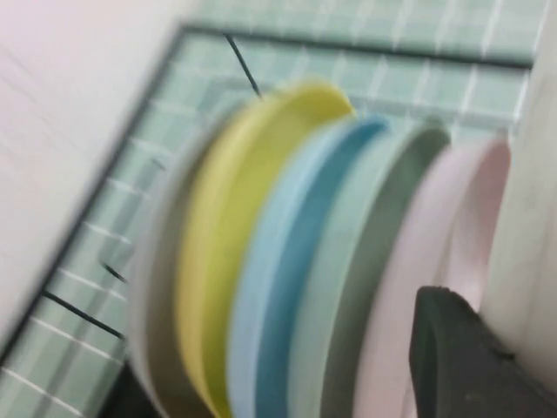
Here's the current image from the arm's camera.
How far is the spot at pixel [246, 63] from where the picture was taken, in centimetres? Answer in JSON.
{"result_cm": 56.0}

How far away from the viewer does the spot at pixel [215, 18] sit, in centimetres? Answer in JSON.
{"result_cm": 61.8}

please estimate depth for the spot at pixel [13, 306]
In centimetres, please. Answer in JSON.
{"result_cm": 51.0}

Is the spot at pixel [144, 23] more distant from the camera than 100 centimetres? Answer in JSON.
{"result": false}

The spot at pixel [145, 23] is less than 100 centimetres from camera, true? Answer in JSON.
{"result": true}

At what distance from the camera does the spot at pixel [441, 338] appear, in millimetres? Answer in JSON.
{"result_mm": 88}

